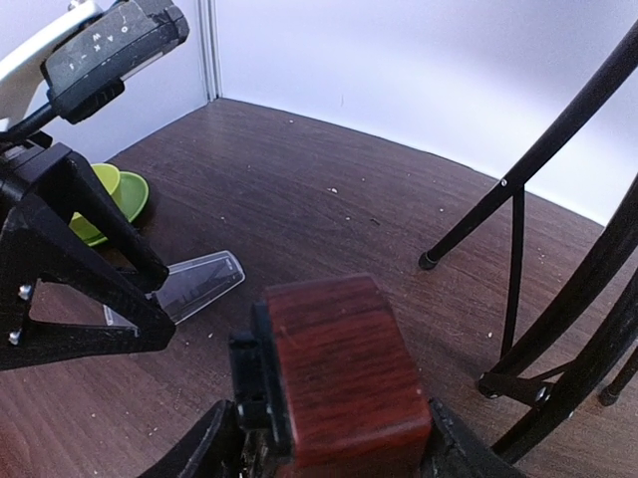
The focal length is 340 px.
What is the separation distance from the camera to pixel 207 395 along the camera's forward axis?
0.761 ft

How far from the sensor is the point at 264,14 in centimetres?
52.4

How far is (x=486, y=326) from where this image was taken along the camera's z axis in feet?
0.943

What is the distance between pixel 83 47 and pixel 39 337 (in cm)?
9.9

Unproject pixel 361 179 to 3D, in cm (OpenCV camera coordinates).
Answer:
(5.0, -7.6, 44.6)

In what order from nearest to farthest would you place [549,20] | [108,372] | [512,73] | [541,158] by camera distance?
[541,158] < [108,372] < [549,20] < [512,73]

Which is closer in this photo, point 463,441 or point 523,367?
point 463,441

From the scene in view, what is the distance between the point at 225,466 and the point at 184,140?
1.736 ft

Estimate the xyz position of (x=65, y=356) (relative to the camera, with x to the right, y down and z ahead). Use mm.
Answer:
(-97, 45, 96)

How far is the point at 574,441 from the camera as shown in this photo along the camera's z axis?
0.197 meters

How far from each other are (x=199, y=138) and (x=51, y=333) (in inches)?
18.94

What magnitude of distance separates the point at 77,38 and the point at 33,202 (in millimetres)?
53

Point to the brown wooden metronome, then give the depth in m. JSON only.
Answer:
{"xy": [339, 358], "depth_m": 0.057}

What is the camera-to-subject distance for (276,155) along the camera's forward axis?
0.482 metres

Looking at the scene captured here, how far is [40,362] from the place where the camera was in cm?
8.8

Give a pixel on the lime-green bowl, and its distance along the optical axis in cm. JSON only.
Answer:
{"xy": [110, 176], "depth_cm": 35.3}

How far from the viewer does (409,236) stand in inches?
14.65

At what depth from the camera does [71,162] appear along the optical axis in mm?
122

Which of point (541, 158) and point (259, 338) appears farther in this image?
point (541, 158)
